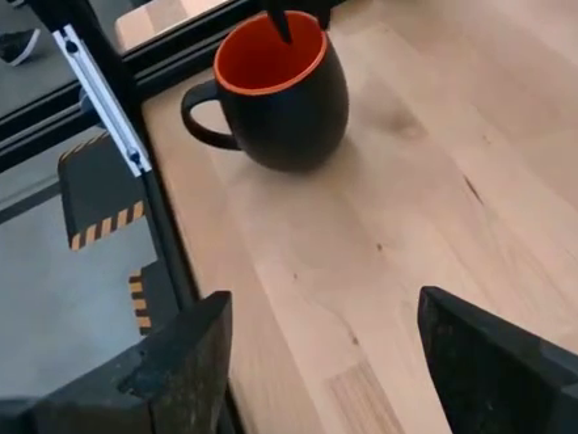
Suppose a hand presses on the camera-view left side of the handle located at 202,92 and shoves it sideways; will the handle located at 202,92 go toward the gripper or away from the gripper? Toward the gripper
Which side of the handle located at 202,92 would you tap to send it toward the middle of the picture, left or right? Left
